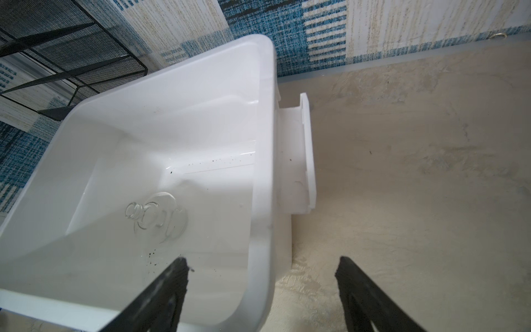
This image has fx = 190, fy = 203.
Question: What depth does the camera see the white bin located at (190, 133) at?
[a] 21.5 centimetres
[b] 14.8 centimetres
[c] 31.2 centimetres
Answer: c

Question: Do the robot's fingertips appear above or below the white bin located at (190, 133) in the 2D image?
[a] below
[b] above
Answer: a

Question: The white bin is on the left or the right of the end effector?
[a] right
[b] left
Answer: b

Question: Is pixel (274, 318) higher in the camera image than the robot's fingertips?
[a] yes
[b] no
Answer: b

